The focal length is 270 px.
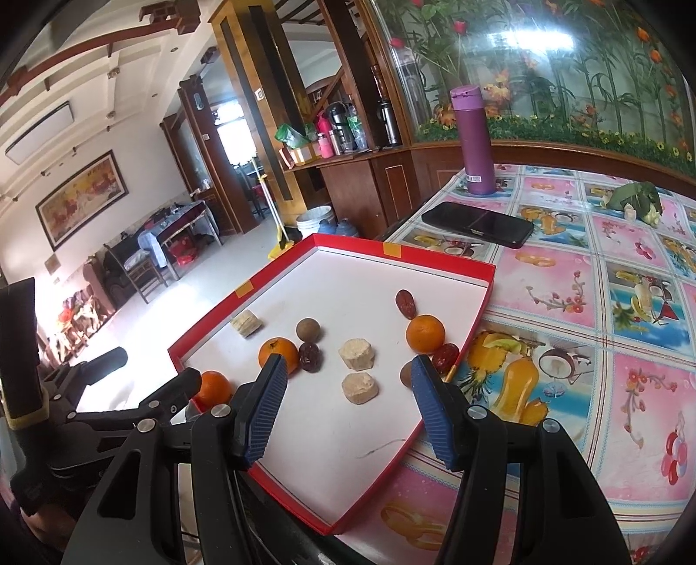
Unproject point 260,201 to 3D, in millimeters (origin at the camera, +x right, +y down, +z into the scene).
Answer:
(-1291, -1343, 3764)

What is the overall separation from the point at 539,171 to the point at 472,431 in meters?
0.636

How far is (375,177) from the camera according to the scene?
1.441 m

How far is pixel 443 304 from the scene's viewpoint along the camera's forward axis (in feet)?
0.814

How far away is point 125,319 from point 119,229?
1958 millimetres

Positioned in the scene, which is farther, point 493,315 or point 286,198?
point 286,198

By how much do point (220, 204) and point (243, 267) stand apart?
162.7cm

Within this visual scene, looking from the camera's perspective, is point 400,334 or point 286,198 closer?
point 400,334

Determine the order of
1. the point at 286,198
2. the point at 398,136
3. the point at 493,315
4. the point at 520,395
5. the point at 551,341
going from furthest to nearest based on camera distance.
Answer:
the point at 286,198, the point at 398,136, the point at 493,315, the point at 551,341, the point at 520,395

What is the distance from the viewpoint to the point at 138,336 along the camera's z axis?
210.3 cm

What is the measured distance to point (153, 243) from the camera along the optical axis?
268.8 cm

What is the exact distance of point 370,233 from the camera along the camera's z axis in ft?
5.757

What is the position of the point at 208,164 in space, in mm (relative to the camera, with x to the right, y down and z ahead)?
(-1894, -1737, 3045)

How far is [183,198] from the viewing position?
13.376ft

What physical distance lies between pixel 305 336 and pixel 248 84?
2.344 meters

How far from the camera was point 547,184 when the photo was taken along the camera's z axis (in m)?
0.412

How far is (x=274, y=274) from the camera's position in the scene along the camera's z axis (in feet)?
1.154
